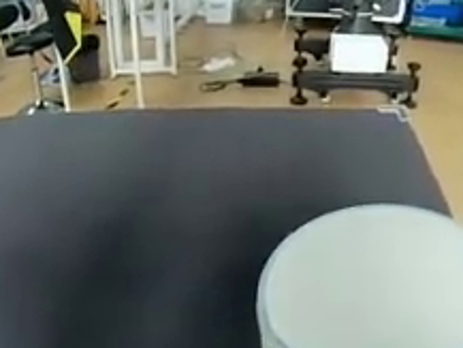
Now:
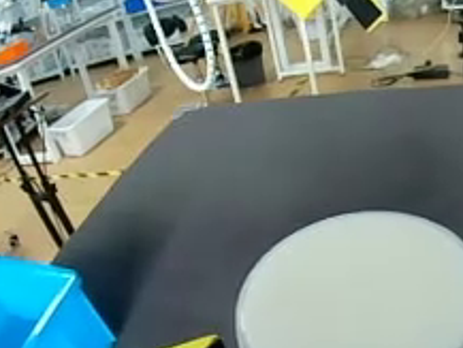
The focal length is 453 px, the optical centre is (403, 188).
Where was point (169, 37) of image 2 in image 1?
[11, 25]
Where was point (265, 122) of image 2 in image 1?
[20, 145]
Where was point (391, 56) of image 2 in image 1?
[225, 60]
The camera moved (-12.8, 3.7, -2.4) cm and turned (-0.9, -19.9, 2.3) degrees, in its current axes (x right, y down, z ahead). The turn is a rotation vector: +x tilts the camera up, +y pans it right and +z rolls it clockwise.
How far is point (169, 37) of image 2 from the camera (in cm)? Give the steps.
Match in image 1: (11, 25)
Lens distortion: too large to triangulate
Depth ≈ 235.4 cm
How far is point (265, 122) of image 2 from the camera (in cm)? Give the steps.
Match in image 1: (20, 145)
Lens distortion: too large to triangulate
Depth ≈ 57.7 cm
